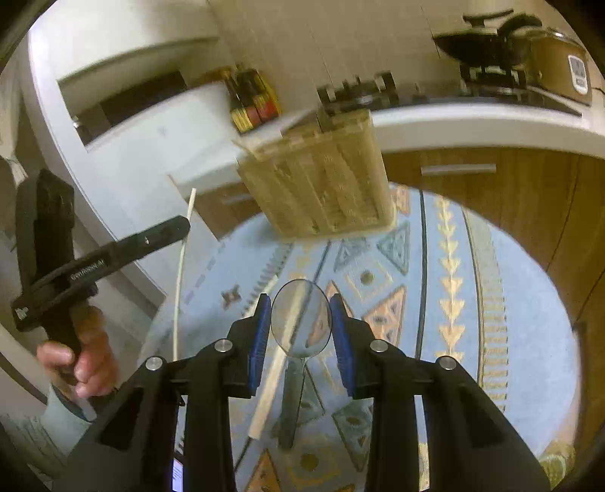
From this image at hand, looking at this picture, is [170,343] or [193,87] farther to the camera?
[193,87]

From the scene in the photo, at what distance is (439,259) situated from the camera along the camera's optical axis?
229 mm

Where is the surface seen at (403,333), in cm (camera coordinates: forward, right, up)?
(19.2, 9.5, -8.2)

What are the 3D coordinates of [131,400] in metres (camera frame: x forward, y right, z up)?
(0.045, -0.052, -0.047)

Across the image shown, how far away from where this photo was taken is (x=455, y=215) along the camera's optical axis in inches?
10.18

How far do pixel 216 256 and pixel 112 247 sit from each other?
1.076ft

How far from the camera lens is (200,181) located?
0.556m

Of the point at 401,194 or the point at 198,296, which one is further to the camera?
the point at 198,296

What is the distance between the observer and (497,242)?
201mm

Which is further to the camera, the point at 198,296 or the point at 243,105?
the point at 243,105

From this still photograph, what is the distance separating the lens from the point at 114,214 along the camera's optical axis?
444 millimetres

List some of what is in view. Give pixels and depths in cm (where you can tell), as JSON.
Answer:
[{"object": "beige slatted basket", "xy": [321, 189], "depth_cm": 27.6}, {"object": "clear spoon", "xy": [301, 318]}, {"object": "pale chopstick", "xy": [180, 273]}, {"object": "patterned cloth", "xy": [529, 322]}]

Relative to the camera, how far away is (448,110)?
10.92 inches

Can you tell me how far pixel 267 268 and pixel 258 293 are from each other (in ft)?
0.150

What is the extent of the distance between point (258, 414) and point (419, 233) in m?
0.277

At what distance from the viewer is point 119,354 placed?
0.640 m

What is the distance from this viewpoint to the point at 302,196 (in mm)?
293

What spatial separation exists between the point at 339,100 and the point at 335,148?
1.472 feet
